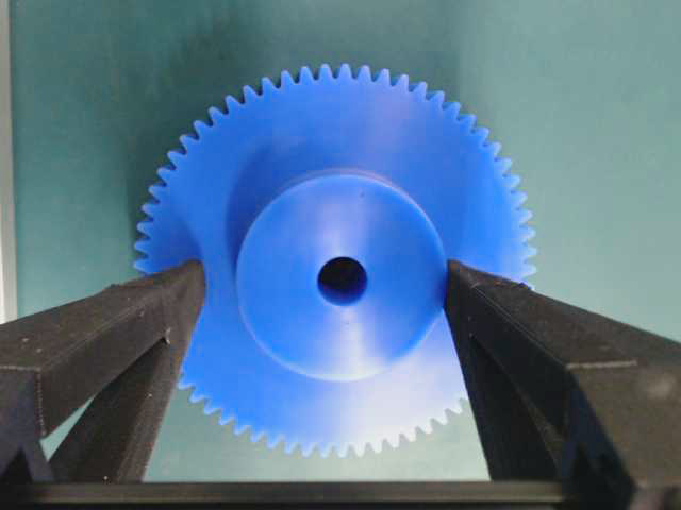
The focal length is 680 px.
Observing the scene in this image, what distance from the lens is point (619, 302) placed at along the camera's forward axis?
0.17 meters

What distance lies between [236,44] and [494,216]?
0.227 feet

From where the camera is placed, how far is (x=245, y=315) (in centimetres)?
14.1

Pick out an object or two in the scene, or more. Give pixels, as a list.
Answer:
- small gear (338,256)

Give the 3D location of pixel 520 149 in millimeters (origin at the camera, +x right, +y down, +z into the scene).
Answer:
(46, -24, 162)

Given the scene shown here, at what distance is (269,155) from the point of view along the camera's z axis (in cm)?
16.1

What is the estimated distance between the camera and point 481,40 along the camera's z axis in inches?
6.06

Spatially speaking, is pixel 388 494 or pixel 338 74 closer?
pixel 388 494

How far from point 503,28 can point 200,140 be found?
75mm

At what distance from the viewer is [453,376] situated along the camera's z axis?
0.511 ft

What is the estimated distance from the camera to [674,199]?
16.9 cm

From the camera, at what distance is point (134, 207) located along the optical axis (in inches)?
6.24

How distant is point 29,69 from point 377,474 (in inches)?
5.30

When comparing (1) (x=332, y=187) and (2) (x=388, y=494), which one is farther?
(1) (x=332, y=187)

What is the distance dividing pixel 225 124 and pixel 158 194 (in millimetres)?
24

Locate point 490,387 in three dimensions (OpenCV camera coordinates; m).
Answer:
(0.031, 0.026, 0.129)

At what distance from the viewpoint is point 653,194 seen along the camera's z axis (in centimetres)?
16.8
